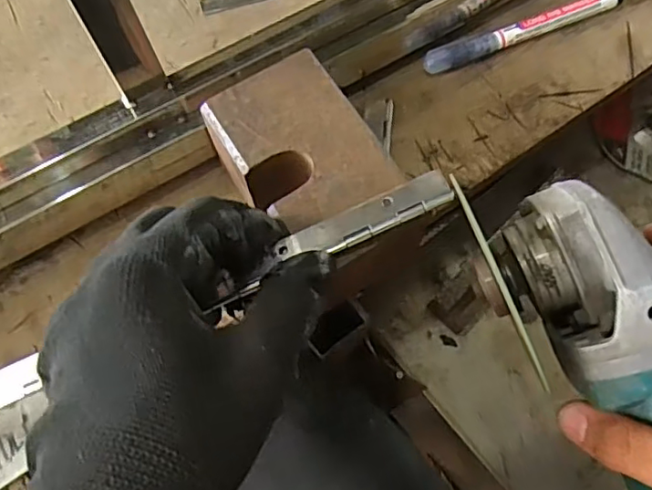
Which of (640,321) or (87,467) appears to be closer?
(87,467)

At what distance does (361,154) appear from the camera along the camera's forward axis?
0.274m

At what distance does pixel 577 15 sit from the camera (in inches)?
14.52

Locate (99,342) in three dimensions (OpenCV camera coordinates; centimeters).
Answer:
(-7.2, 3.1, 19.0)

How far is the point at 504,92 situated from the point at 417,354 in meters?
0.184

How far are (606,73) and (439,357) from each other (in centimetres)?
21.4

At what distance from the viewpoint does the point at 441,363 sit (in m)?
0.409

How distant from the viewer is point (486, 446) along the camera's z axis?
15.47 inches

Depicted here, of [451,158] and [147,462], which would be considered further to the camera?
[451,158]

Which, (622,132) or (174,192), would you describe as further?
(622,132)

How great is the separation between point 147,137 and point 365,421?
19.2 cm

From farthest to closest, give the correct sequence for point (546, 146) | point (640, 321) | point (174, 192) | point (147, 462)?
1. point (546, 146)
2. point (174, 192)
3. point (640, 321)
4. point (147, 462)

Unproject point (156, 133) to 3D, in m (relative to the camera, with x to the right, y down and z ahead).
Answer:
(-0.092, -0.060, 0.317)

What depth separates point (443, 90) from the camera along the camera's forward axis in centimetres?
36.0

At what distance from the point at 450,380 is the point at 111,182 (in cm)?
25.7

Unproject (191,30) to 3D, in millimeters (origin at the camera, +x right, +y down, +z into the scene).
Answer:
(-89, -141, 385)

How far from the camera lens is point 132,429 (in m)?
0.176

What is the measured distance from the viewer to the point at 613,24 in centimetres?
37.5

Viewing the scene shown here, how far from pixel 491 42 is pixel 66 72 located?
26.9 centimetres

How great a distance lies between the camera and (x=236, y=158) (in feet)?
0.902

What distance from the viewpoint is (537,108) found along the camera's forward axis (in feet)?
1.162

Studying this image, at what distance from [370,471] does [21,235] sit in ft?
0.784

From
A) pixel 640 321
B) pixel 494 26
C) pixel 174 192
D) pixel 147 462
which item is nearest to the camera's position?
pixel 147 462
